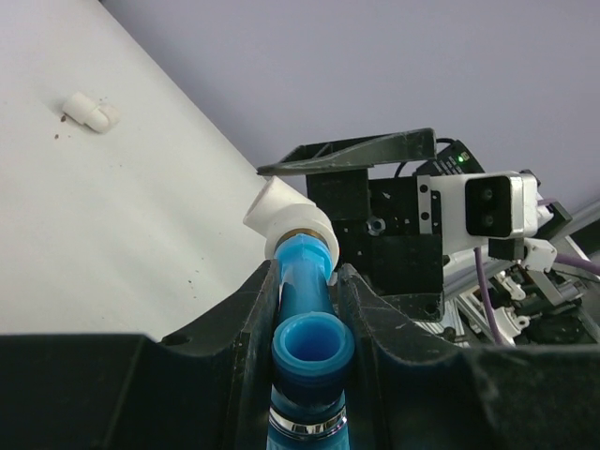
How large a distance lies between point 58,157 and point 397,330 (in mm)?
502

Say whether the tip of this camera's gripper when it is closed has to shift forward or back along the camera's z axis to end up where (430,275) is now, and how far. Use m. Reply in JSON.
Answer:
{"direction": "forward", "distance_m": 0.105}

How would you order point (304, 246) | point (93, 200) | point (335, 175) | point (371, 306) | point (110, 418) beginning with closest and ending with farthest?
point (110, 418), point (371, 306), point (304, 246), point (335, 175), point (93, 200)

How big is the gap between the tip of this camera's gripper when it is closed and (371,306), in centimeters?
5.5

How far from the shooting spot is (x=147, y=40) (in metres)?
0.80

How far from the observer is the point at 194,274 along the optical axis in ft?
1.65

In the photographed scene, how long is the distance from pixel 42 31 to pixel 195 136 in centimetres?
27.6

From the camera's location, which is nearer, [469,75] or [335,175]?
[335,175]

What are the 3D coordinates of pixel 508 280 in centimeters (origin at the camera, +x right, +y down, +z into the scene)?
(72.2, 19.6, 128.8)

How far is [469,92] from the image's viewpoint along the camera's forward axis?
70.6 cm

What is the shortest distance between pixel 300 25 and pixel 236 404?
787 mm

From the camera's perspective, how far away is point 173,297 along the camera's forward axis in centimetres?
45.4

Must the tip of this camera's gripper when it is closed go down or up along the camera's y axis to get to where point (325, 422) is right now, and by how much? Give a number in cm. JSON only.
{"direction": "down", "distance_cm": 3.5}

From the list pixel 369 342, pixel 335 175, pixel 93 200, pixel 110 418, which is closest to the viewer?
pixel 110 418

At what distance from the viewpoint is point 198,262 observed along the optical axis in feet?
1.71

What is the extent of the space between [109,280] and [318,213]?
1.053 feet

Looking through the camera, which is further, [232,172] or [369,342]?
[232,172]

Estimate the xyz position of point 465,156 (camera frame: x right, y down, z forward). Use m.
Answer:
(0.140, -0.061, 0.318)

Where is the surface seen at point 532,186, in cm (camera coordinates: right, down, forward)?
(14.4, -2.5, 22.9)

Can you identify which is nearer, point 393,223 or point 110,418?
point 110,418

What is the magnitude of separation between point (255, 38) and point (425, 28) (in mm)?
336

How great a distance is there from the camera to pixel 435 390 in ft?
0.13

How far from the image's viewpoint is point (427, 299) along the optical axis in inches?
9.96

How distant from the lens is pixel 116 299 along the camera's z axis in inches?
15.63

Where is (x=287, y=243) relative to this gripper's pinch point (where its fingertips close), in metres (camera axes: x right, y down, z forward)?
(-0.009, -0.011, 0.012)

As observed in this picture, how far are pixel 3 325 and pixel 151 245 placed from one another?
7.41 inches

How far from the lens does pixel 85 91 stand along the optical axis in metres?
0.55
